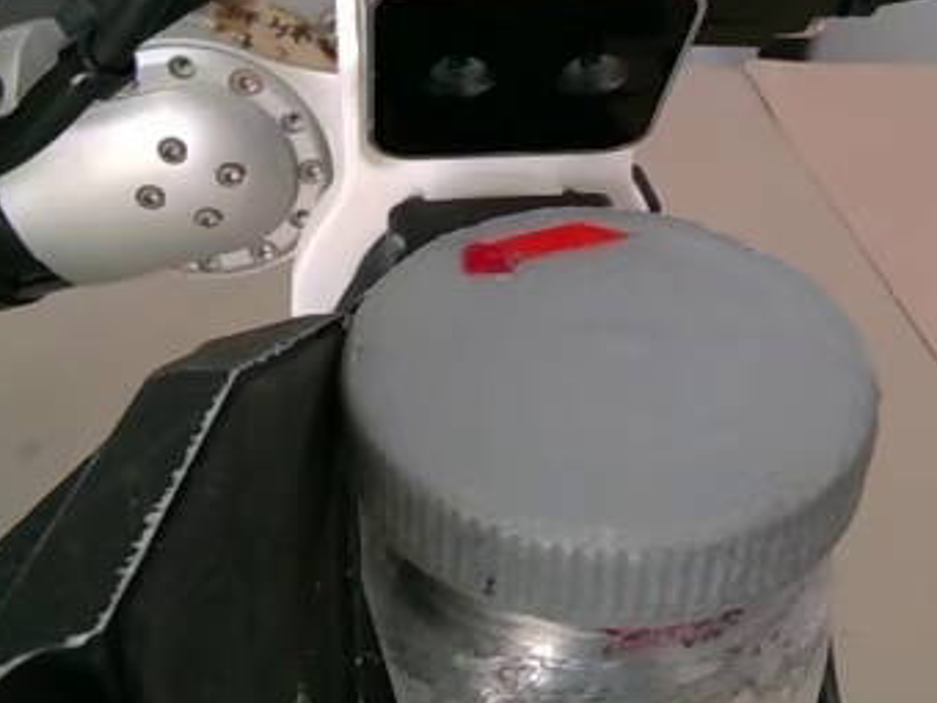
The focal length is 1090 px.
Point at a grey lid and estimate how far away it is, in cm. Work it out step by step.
Location: (618, 431)
Opposite edges: (347, 392), (870, 444)
Size in pixels = √((870 - 347)² + (444 - 392)²) = 526 px
Actual size ≈ 4.2 cm
Distance = focal length · actual size / size in pixels = 1090 · 4.2 / 526 = 8.7 cm
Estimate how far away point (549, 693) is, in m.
0.083
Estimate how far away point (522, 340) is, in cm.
9.3
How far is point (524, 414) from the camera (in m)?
0.084
